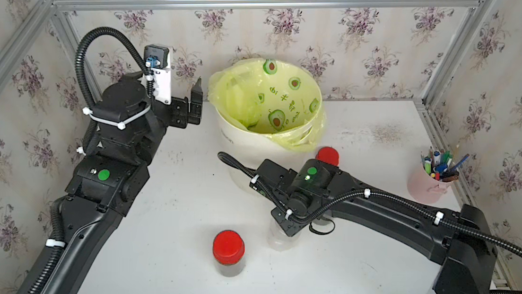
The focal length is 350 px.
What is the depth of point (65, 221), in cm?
42.5
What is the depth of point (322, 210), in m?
0.54
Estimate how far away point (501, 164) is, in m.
0.94
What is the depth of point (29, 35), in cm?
82.4
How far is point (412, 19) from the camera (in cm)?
105.1
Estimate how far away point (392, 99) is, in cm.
127.5
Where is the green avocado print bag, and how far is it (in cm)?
(282, 102), 95.7 cm
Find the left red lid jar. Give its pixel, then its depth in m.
(229, 246), 0.772 m
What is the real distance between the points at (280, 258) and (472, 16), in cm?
87.9
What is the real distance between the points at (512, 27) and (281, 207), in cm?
80.4
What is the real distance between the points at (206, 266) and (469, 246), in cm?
60.8
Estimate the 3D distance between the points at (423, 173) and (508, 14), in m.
0.48
